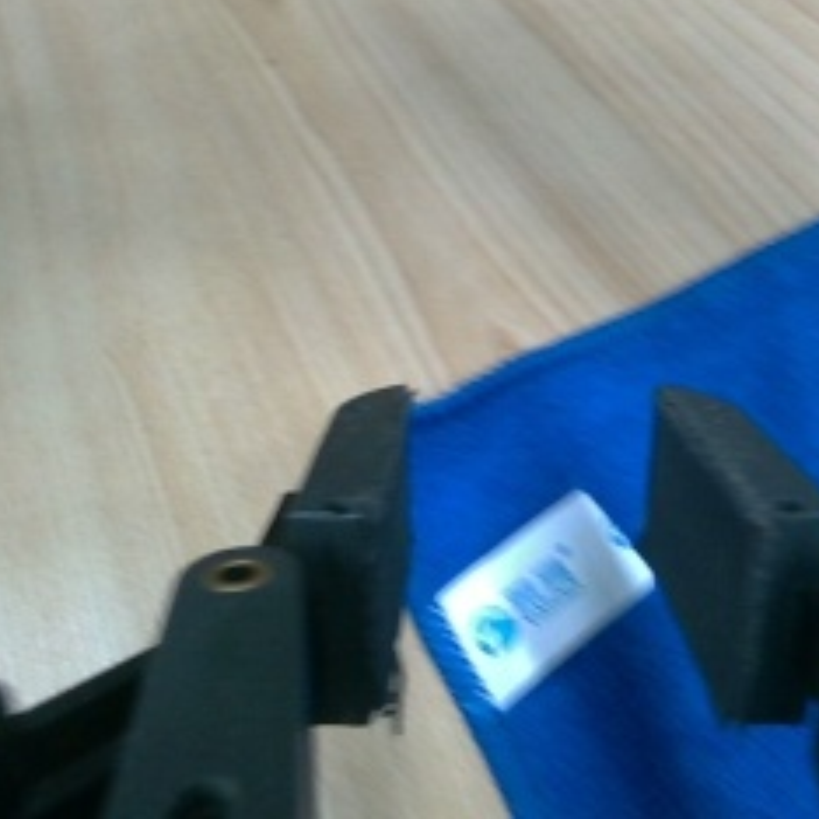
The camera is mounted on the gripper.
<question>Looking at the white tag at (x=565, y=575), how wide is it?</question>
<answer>2.1 cm.</answer>
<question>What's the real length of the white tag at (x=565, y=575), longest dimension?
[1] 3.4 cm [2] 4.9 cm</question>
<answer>1</answer>
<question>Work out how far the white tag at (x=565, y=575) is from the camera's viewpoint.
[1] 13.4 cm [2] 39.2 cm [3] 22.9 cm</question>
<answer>1</answer>
